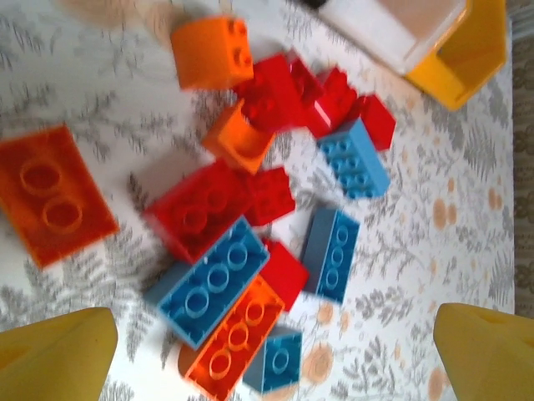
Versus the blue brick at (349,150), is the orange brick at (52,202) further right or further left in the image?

Left.

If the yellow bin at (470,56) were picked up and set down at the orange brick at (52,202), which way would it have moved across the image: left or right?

Left.

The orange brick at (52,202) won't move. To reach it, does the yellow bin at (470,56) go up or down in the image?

Down.

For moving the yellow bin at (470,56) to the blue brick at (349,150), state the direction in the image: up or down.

Down.

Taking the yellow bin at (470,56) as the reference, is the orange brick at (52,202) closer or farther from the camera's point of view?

Closer.

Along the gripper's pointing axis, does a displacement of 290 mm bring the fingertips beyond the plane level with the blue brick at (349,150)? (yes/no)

Yes.

